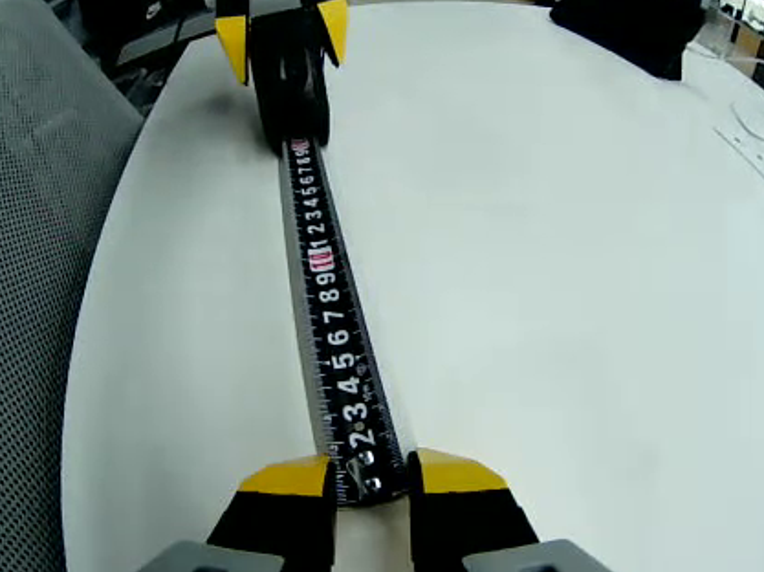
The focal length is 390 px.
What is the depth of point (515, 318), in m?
0.158
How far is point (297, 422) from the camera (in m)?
0.136
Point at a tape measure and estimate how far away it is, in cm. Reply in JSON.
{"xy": [343, 389], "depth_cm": 13.5}
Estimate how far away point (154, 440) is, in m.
0.131
